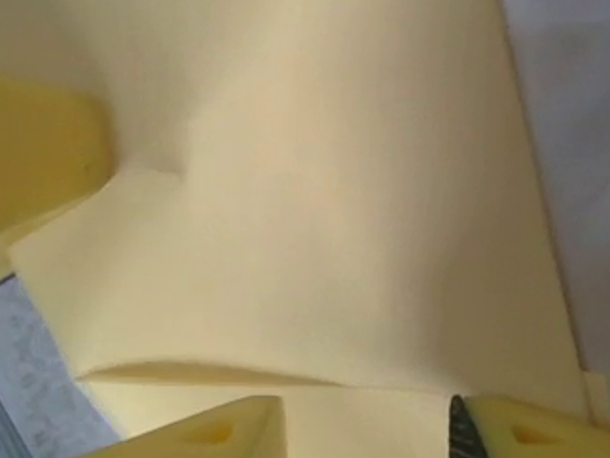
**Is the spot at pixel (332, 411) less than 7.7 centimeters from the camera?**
Nope

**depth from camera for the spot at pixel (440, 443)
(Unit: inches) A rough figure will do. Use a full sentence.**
From the viewpoint of this photo, the spot at pixel (440, 443) is 4 inches away.

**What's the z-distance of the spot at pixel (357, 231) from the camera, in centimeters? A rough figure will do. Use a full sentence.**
The camera is separated from the spot at pixel (357, 231) by 10 centimeters.

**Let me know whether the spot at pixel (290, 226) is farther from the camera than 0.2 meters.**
Nope

